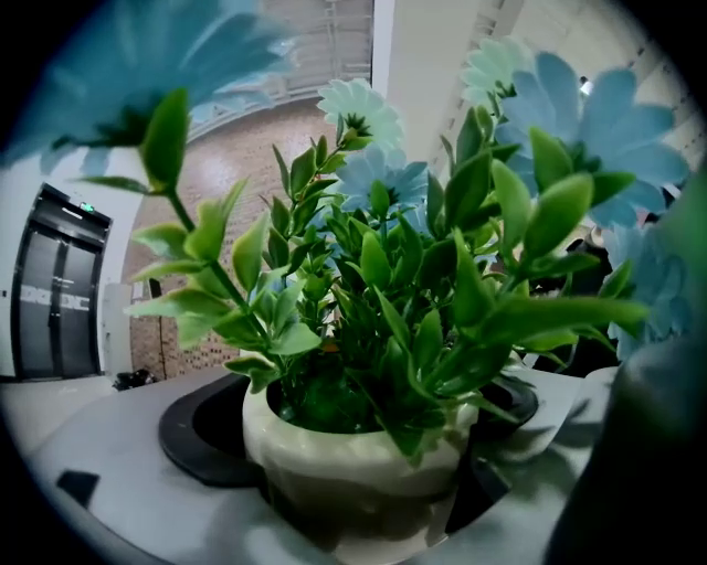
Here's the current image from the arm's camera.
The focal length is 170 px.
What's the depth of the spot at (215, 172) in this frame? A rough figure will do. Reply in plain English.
The z-distance from the camera to the spot at (215, 172) is 2.0 m.
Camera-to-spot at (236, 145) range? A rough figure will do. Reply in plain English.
The camera is separated from the spot at (236, 145) by 2.1 m.
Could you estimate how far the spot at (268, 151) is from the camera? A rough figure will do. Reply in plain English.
Relative to the camera, the spot at (268, 151) sits at a depth of 2.0 m.
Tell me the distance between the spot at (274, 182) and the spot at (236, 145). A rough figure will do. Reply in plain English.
Between the spot at (274, 182) and the spot at (236, 145), the distance is 1.6 m.
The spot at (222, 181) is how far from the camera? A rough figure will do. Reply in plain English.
Looking through the camera, the spot at (222, 181) is about 1.9 m away.
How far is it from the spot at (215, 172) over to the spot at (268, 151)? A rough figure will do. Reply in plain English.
As the crow flies, the spot at (215, 172) to the spot at (268, 151) is 1.0 m.
